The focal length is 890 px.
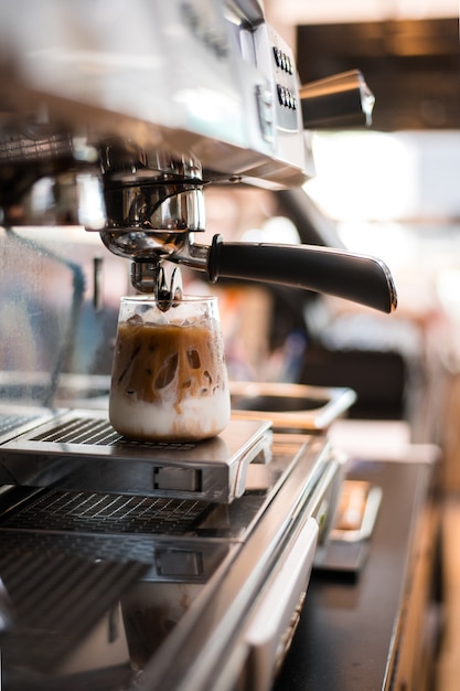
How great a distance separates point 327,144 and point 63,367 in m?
3.24

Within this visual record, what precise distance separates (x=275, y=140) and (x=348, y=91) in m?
0.27

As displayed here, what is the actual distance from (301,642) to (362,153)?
3563 millimetres

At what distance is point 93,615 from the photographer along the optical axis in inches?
24.0

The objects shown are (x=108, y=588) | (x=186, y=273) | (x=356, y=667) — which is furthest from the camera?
(x=186, y=273)

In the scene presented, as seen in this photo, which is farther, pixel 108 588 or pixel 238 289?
pixel 238 289

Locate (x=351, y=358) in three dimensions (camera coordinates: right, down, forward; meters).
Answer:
(0.36, 0.04, 2.61)

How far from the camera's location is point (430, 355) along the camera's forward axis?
2.91 metres

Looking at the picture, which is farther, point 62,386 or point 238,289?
point 238,289

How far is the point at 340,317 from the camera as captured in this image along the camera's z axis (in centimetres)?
325

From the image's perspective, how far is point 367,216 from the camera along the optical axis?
410 centimetres

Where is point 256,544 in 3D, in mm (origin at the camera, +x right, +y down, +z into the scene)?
(21, 160, 715)

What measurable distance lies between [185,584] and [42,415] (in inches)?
14.2

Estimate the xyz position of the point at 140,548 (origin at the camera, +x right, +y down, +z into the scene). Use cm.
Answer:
(-7, 17, 73)

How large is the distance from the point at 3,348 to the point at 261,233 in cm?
205

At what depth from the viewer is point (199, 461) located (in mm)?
745

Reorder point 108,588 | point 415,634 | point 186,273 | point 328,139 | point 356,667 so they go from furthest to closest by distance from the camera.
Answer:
1. point 328,139
2. point 186,273
3. point 415,634
4. point 356,667
5. point 108,588

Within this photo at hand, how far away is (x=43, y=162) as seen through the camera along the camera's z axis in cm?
88

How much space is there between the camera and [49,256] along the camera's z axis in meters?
0.99

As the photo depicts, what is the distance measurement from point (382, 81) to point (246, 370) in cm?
171

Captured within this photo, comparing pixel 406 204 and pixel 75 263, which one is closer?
pixel 75 263

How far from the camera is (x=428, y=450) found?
6.55 ft

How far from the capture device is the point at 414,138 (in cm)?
446
